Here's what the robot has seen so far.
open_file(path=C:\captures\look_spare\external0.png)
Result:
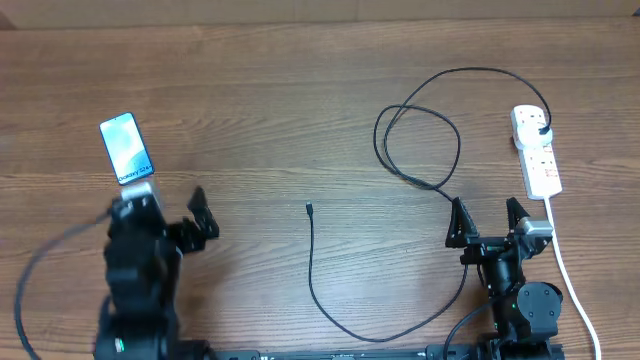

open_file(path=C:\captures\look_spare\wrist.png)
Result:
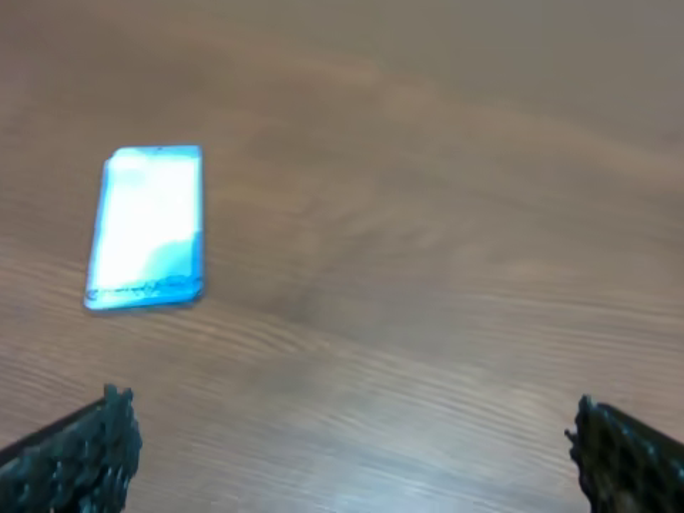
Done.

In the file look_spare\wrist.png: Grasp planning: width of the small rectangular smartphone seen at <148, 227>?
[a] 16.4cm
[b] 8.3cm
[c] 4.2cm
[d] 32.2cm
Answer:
[b] 8.3cm
